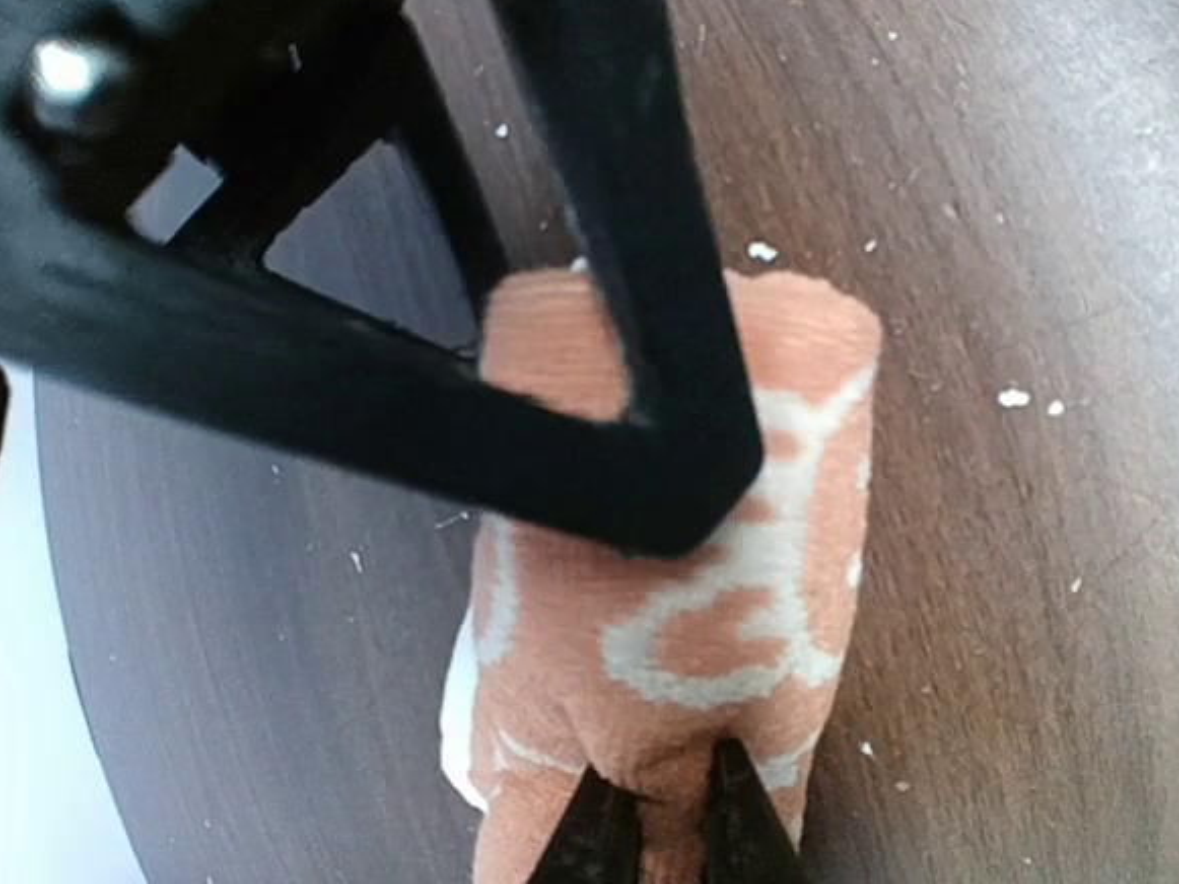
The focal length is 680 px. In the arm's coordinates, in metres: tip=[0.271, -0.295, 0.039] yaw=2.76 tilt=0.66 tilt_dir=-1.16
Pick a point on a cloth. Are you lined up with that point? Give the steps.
Cloth: at (601, 659)
Going straight down, the gripper lands at: (747, 705)
Error right in the picture ≈ -0.001 m
Error up in the picture ≈ 0.023 m
Picture right, in the arm's axes = (cos(yaw), sin(yaw)) = (cos(2.76), sin(2.76)) = (-0.928, 0.372)
Picture up, in the arm's axes = (-sin(yaw), cos(yaw)) = (-0.372, -0.928)
Move = error right × picture right + error up × picture up = -0.001 × (-0.928, 0.372) + 0.023 × (-0.372, -0.928) = (-0.008, -0.022) m
Target = tip + move = (0.271, -0.295) + (-0.008, -0.022) = (0.263, -0.317) m
Distance to move = √((-0.008)² + (-0.022)²) = 0.023 m
Lined up (within 0.02 m)? 0.023 ≥ 0.02, so no
